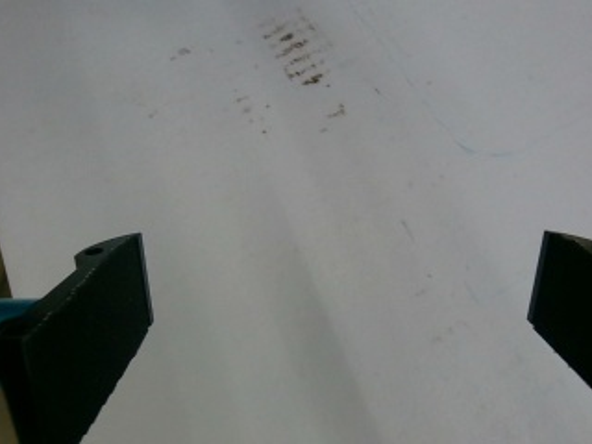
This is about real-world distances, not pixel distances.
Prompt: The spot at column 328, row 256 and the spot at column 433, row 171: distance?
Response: 91 millimetres

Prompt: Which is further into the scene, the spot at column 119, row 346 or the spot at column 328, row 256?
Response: the spot at column 328, row 256

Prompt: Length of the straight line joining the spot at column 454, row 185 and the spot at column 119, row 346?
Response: 231 millimetres

